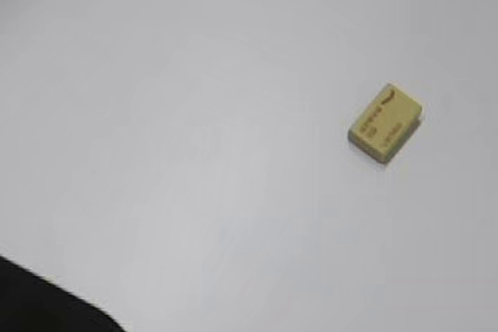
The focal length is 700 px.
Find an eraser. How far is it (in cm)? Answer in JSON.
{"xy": [387, 120], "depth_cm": 33.0}
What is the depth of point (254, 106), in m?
0.343
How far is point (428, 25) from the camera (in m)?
0.357
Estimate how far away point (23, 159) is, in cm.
33.4
